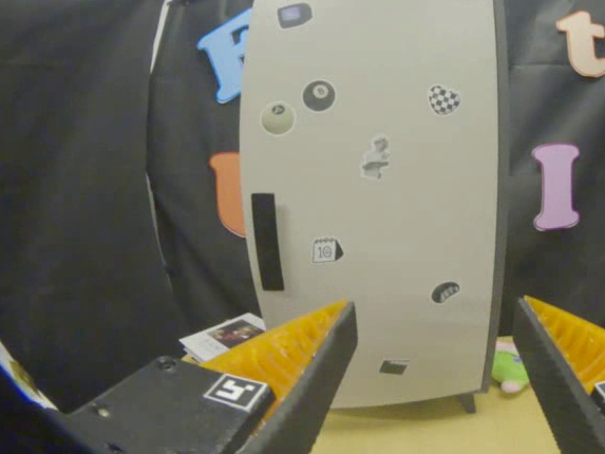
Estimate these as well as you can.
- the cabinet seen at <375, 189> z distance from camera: 43.0 centimetres
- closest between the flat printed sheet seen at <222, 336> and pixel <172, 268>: the flat printed sheet seen at <222, 336>
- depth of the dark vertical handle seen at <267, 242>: 44.7 centimetres
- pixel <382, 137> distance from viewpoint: 41.2 centimetres
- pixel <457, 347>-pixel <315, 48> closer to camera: pixel <315, 48>
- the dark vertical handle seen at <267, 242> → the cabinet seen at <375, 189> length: 15.9 centimetres
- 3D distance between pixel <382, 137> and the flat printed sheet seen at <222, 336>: 72.6 centimetres
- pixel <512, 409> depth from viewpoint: 56.6 centimetres
